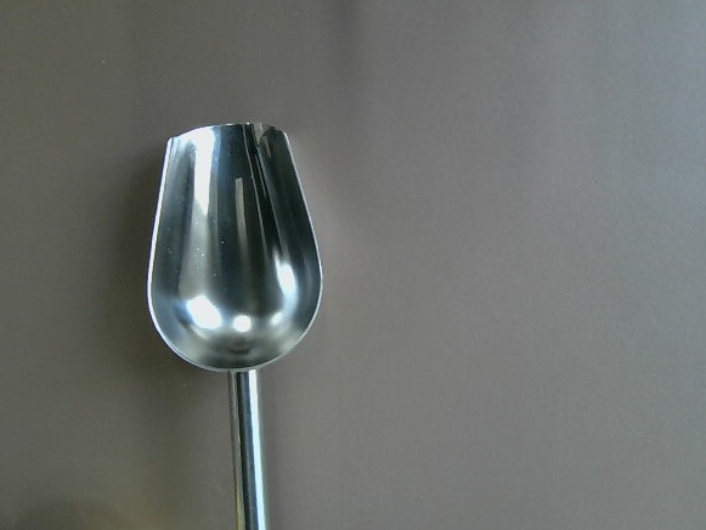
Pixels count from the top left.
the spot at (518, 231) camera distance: 34.4 cm.
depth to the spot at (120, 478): 35.7 cm.
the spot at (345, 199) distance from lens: 34.4 cm.
